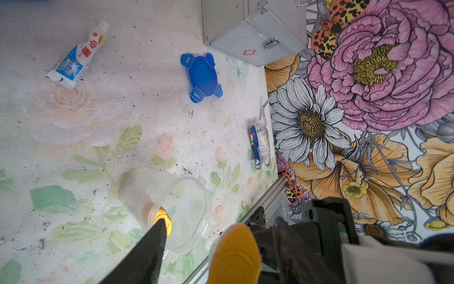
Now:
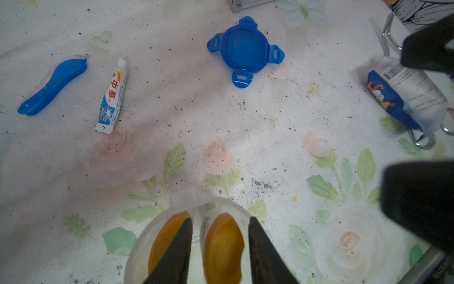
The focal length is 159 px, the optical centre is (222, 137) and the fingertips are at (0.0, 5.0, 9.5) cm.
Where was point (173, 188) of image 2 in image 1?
[123, 159]
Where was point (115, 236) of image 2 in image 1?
[48, 193]
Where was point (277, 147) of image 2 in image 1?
[201, 149]
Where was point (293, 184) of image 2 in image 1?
[203, 174]
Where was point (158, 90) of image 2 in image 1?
[131, 70]
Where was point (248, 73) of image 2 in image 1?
[201, 94]
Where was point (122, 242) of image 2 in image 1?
[56, 200]
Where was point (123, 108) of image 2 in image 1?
[90, 69]
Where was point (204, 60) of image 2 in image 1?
[175, 67]
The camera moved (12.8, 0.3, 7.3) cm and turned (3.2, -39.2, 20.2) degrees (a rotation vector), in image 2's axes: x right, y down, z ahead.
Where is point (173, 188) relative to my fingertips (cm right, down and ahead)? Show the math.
In image 1: (123, 159)
Lens distortion: small
Corrected for the turn = (123, 159) rotated by (-3.2, 39.2, -20.2) degrees = (253, 176)
Disparity in x = 253 − 173 = 80 px
Pixels from centre = 253 − 222 = 31 px
Depth = (focal length × move right − pixels from centre × move ahead) ÷ disparity = (159 × 12.8 − 31 × 7.3) ÷ 80 = (2035.2 − 226.3) ÷ 80 = 1808.9 ÷ 80 = 22.6 cm
Right of the camera ≈ -6.9 cm
Down from the camera ≈ 6.7 cm
Offset = (right, down, depth) − fingertips = (-6.9, 6.7, 22.6) − (0.0, 5.0, 9.5) = (-6.9, 1.7, 13.1) cm
Between the fingers? no
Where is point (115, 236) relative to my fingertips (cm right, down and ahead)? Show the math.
In image 1: (48, 193)
Lens distortion: small
Corrected for the turn = (48, 193) rotated by (-3.2, 39.2, -20.2) degrees = (216, 210)
Disparity in x = 216 − 115 = 101 px
Pixels from centre = 216 − 222 = -6 px
Depth = (focal length × move right − pixels from centre × move ahead) ÷ disparity = (159 × 12.8 − (-6) × 7.3) ÷ 101 = (2035.2 − (-43.8)) ÷ 101 = 2079 ÷ 101 = 20.6 cm
Right of the camera ≈ -13.8 cm
Down from the camera ≈ 12.0 cm
Offset = (right, down, depth) − fingertips = (-13.8, 12.0, 20.6) − (0.0, 5.0, 9.5) = (-13.8, 7.0, 11.1) cm
Between the fingers? no
